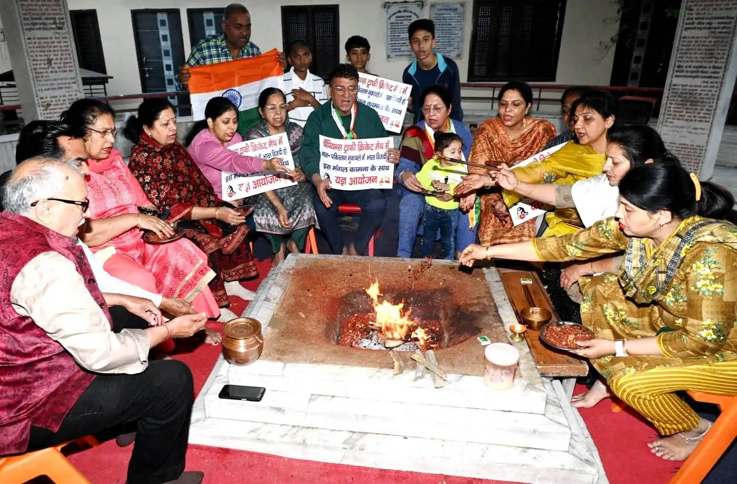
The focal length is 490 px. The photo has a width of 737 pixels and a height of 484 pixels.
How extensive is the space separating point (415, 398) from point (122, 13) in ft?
36.8

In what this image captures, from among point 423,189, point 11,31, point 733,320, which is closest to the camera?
point 733,320

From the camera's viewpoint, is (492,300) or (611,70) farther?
(611,70)

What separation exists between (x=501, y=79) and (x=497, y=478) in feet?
29.8

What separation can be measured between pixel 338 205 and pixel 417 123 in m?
1.23

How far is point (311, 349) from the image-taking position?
3.11m

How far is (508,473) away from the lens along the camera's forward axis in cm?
285

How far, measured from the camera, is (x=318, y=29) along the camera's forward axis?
33.2 feet

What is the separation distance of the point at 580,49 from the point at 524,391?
9312 millimetres

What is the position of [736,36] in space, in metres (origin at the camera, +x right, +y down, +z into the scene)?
(5.46, -3.06, 7.27)

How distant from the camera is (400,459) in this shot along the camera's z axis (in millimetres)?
2881

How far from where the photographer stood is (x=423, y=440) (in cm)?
289

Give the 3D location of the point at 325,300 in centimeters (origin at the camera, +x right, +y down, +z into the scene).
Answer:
(-32, 44, 370)

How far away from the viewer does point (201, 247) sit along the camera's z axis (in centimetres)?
438

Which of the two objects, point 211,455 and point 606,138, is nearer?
point 211,455

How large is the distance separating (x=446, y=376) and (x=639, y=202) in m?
1.43

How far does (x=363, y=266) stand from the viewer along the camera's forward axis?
410 cm

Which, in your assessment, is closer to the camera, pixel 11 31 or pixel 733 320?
pixel 733 320

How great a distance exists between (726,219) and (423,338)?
2.13 meters

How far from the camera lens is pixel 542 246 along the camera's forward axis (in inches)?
136

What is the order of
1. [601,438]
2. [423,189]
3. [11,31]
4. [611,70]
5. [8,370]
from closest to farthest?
[8,370], [601,438], [423,189], [11,31], [611,70]

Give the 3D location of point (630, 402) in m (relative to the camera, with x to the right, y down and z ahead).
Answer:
(1.51, 0.93, 2.82)

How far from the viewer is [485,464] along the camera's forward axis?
284cm
